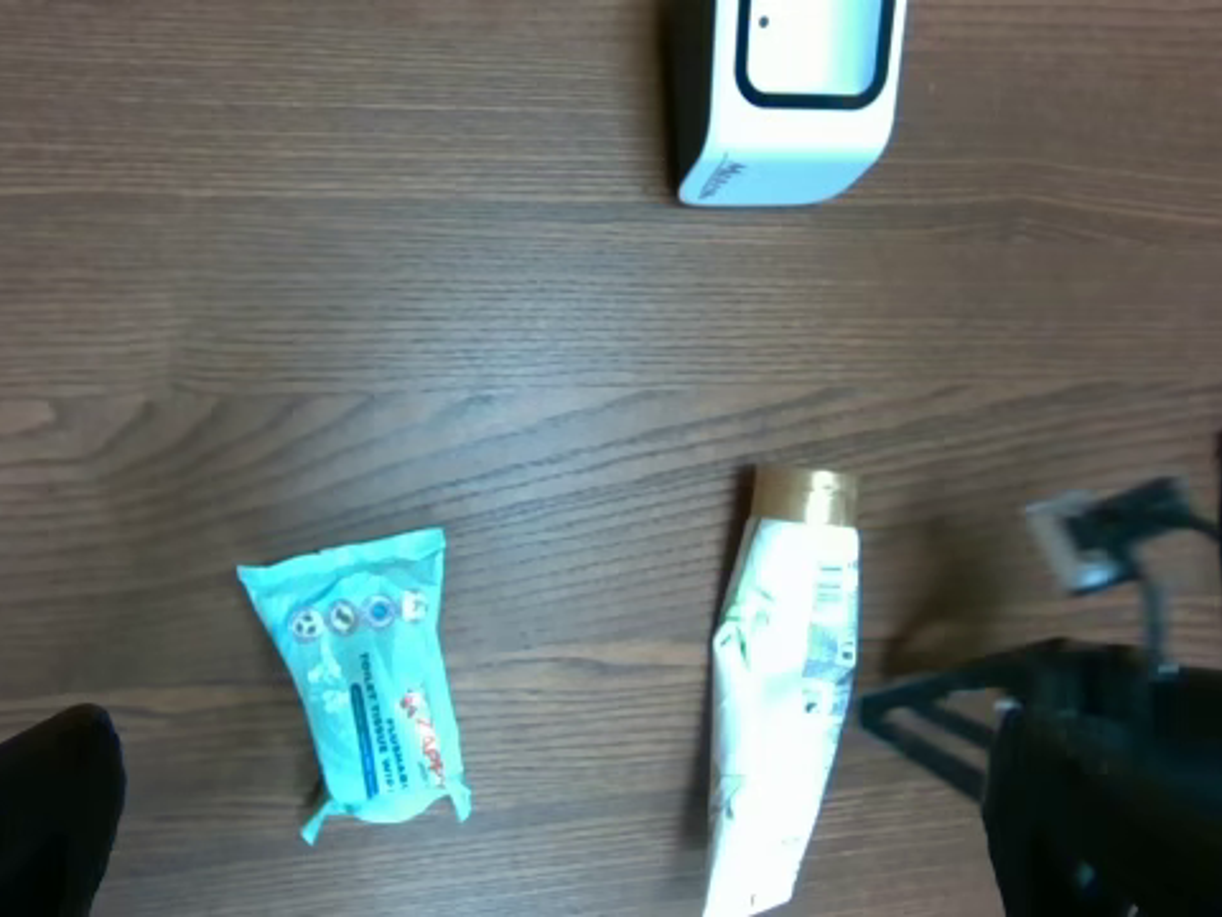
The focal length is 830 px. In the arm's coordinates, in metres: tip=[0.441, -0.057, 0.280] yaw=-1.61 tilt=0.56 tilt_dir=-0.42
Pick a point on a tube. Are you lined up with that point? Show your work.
Tube: pixel (787, 625)
Spot straight below the gripper: (397, 574)
Error right in the picture ≈ 0.182 m
Error up in the picture ≈ -0.025 m
Picture right, in the arm's axes = (cos(yaw), sin(yaw)) = (cos(-1.61), sin(-1.61)) = (-0.039, -0.999)
Picture up, in the arm's axes = (-sin(yaw), cos(yaw)) = (0.999, -0.039)
Move = error right · picture right + error up · picture up = 0.182 · (-0.039, -0.999) + (-0.025) · (0.999, -0.039) = (-0.032, -0.181) m
Target = tip + move = (0.441, -0.057) + (-0.032, -0.181) = (0.409, -0.238) m
Distance to move = √((-0.032)² + (-0.181)²) = 0.184 m
Lined up (within 0.02 m)? 0.184 ≥ 0.02, so no
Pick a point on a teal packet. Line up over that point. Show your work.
Teal packet: pixel (347, 599)
Spot straight below the gripper: (397, 574)
Error right in the picture ≈ -0.021 m
Error up in the picture ≈ -0.011 m
Picture right, in the arm's axes = (cos(yaw), sin(yaw)) = (cos(-1.61), sin(-1.61)) = (-0.039, -0.999)
Picture up, in the arm's axes = (-sin(yaw), cos(yaw)) = (0.999, -0.039)
Move = error right · picture right + error up · picture up = -0.021 · (-0.039, -0.999) + (-0.011) · (0.999, -0.039) = (-0.010, 0.021) m
Target = tip + move = (0.441, -0.057) + (-0.010, 0.021) = (0.431, -0.036) m
Distance to move = √((-0.010)² + 0.021²) = 0.023 m
Lined up already (within 0.02 m)? 0.023 ≥ 0.02, so no
